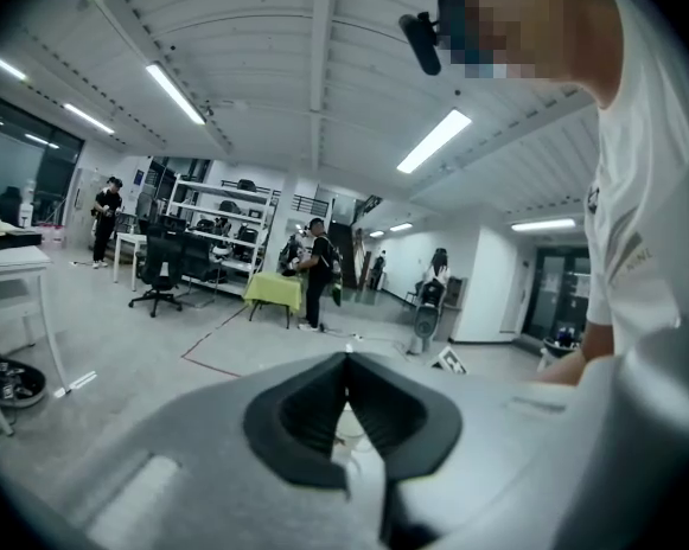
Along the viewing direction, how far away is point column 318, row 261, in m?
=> 2.311 metres
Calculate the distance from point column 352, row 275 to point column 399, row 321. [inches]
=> 77.7 inches
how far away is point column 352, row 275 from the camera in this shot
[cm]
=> 521.2 centimetres
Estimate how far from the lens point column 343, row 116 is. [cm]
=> 181.5 centimetres
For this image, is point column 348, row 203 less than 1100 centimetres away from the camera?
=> yes
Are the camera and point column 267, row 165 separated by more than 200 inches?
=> no
